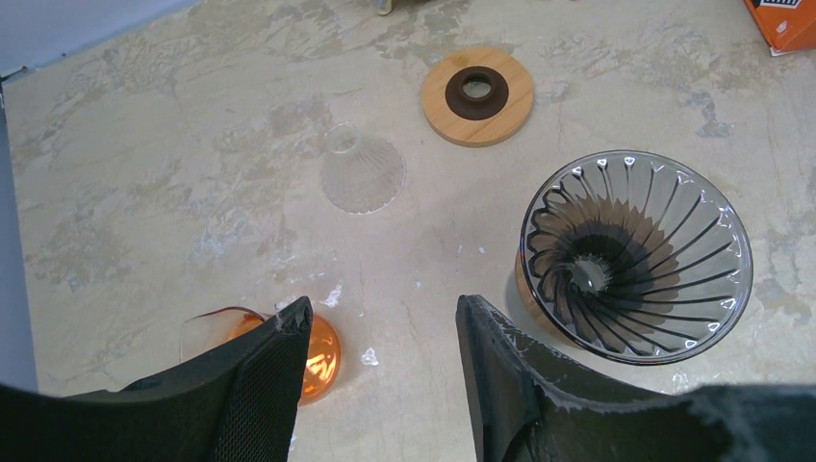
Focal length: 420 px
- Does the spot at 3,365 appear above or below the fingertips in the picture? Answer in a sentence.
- In the picture, the spot at 3,365 is below the fingertips.
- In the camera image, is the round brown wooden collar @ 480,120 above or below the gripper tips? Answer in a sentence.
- In the camera image, the round brown wooden collar @ 480,120 is above the gripper tips.
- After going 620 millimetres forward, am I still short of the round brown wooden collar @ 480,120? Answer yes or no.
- No
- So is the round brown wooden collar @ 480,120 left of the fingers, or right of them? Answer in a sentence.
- To grasp the round brown wooden collar @ 480,120, the jaws have to slide right.
